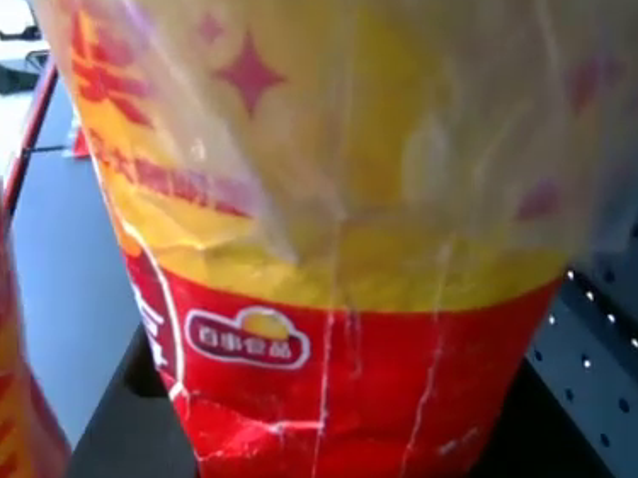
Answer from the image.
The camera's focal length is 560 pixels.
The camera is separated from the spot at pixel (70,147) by 466 millimeters.
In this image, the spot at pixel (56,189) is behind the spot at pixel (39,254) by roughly 62 millimeters.
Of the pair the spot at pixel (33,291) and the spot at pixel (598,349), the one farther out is the spot at pixel (33,291).
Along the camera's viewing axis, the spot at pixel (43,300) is 317 millimeters out.
